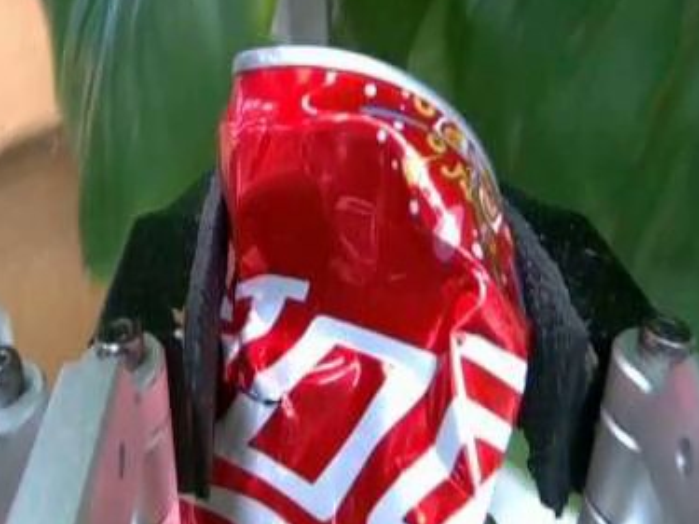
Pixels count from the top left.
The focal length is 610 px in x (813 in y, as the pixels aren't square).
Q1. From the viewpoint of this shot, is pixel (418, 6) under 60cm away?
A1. yes

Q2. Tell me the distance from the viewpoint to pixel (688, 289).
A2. 22.0cm

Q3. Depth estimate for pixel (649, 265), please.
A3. 23.0cm

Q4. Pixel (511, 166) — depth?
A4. 26.1cm

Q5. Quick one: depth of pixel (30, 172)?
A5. 75.0cm

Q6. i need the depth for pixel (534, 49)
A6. 23.9cm

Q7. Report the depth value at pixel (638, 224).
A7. 23.0cm

